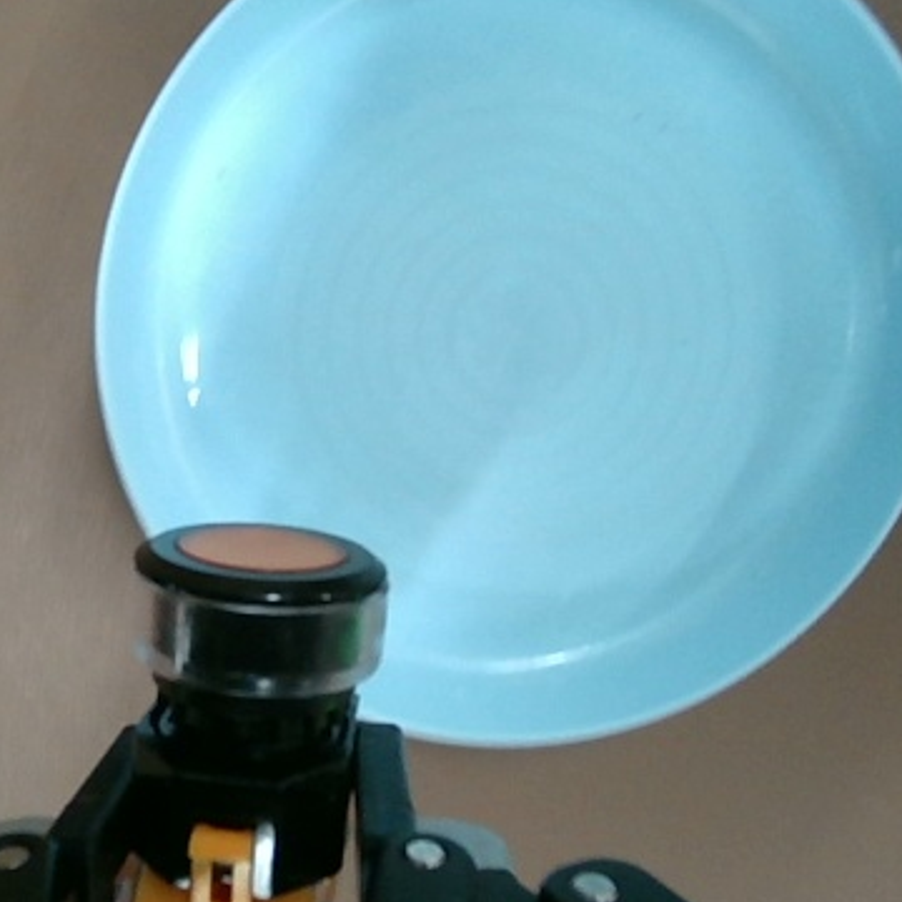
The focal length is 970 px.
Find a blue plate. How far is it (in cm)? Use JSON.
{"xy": [532, 269], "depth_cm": 21.3}
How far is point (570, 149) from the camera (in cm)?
20.8
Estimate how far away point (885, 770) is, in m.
0.251
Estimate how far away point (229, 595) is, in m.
0.128
